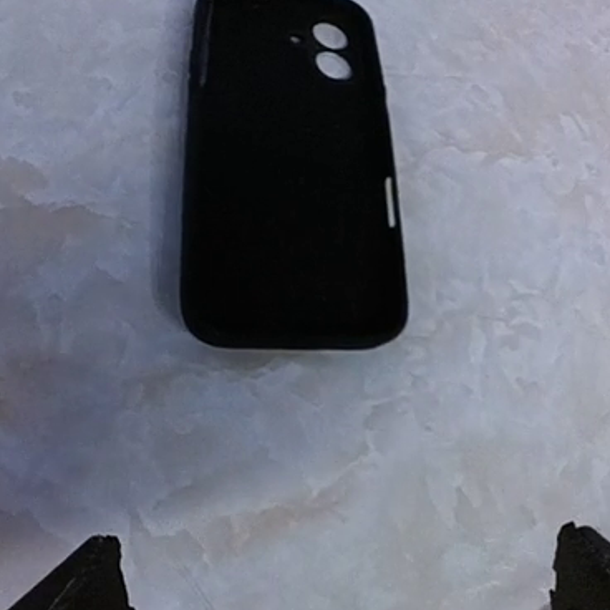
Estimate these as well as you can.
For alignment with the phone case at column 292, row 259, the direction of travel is left.
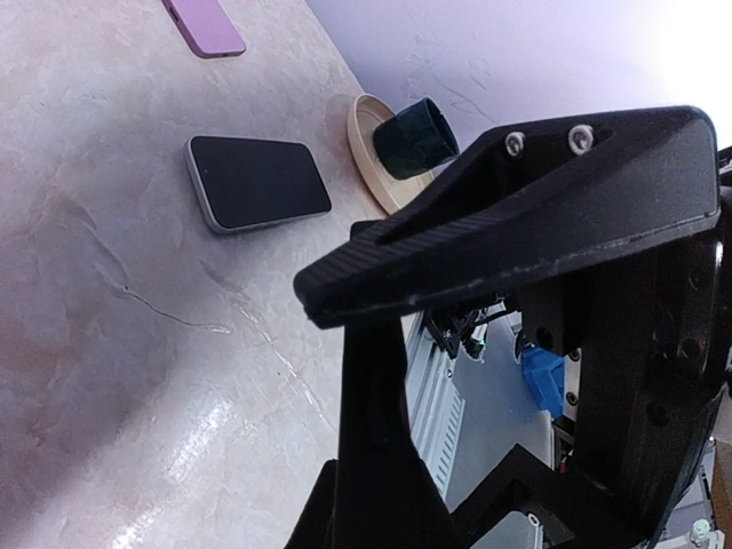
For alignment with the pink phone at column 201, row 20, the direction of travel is left.
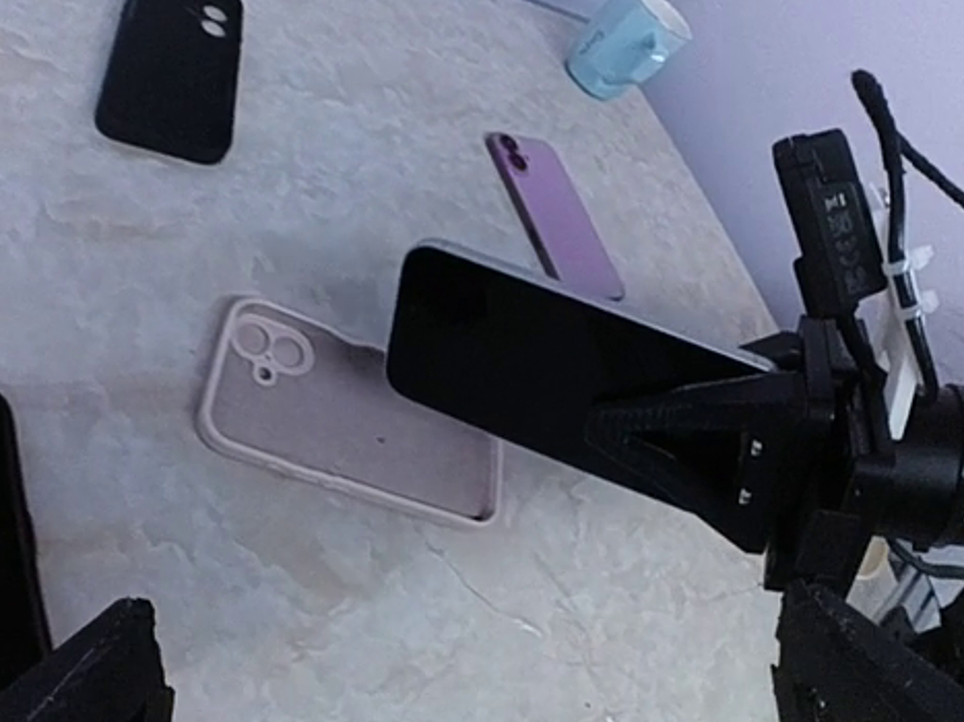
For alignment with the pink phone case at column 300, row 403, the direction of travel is left.
